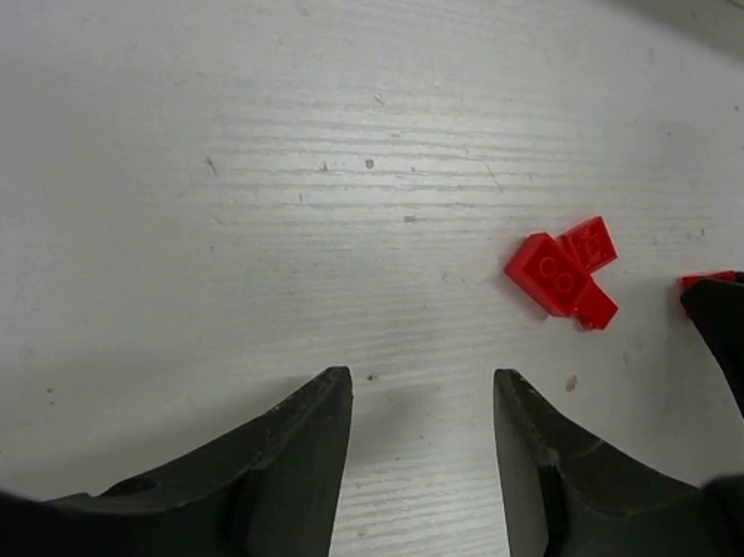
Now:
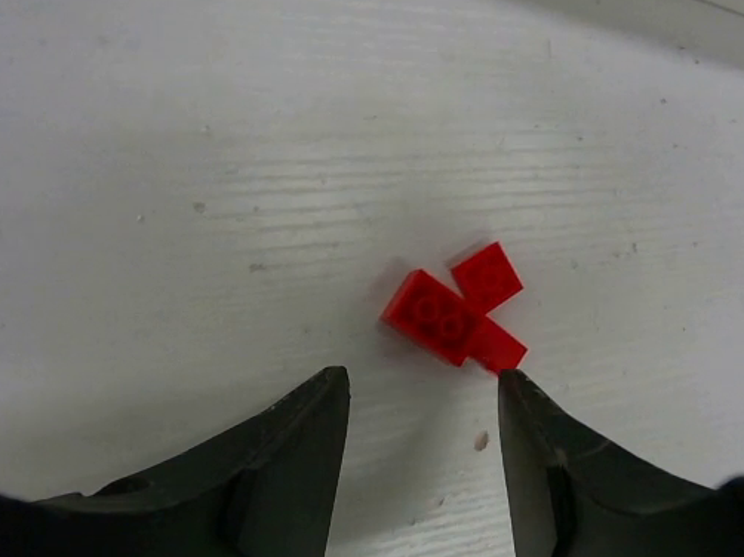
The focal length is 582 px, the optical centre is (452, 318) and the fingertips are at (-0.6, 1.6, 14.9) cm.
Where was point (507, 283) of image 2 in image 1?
[606, 252]
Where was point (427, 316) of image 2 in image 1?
[546, 272]
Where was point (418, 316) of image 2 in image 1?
[540, 271]
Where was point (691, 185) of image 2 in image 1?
out of view
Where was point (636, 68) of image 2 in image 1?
[719, 78]
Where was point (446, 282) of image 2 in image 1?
[561, 245]
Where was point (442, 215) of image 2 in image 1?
[558, 189]
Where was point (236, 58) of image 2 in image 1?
[406, 38]
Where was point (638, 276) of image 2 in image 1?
[703, 257]
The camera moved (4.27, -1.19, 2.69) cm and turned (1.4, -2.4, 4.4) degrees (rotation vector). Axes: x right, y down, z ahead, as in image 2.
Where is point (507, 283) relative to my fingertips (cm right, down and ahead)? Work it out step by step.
Same point in image 1: (606, 252)
Lens distortion: small
Without the rotation = (606, 252) rotated by (-1.4, 2.4, -4.4) degrees = (627, 253)
Disparity in x = 627 - 507 = 120 px
Pixels from centre = 627 - 452 = 175 px
Depth = (focal length * move right - pixels from centre * move ahead) / disparity = (582 * 4.27 - 175 * 2.69) / 120 = (2485.14 - 470.75) / 120 = 2014.39 / 120 = 16.8 cm
Right of the camera = (x - centre x) * depth / focal length = (507 - 452) * 16.8 / 582 = 1.6 cm
Down from the camera = (y - centre y) * depth / focal length = (283 - 318) * 16.8 / 582 = -1.0 cm
Offset = (right, down, depth) - fingertips = (1.6, -1.0, 16.8) - (-0.6, 1.6, 14.9) = (2.2, -2.6, 1.9) cm
Would closing now pinch that exact spot? no
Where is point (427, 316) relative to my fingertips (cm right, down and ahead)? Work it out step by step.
Same point in image 1: (546, 272)
Lens distortion: small
Without the rotation = (546, 272) rotated by (-1.4, 2.4, -4.4) degrees = (568, 278)
Disparity in x = 568 - 427 = 141 px
Pixels from centre = 568 - 452 = 116 px
Depth = (focal length * move right - pixels from centre * move ahead) / disparity = (582 * 4.27 - 116 * 2.69) / 141 = (2485.14 - 312.04) / 141 = 2173.1 / 141 = 15.4 cm
Right of the camera = (x - centre x) * depth / focal length = (427 - 452) * 15.4 / 582 = -0.7 cm
Down from the camera = (y - centre y) * depth / focal length = (316 - 318) * 15.4 / 582 = -0.1 cm
Offset = (right, down, depth) - fingertips = (-0.7, -0.1, 15.4) - (-0.6, 1.6, 14.9) = (-0.1, -1.7, 0.5) cm
Would closing now pinch that exact spot? no
